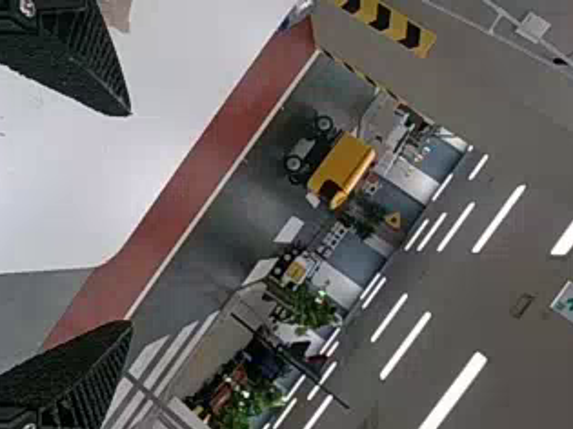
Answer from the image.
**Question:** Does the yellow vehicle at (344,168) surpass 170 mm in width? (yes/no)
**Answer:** yes

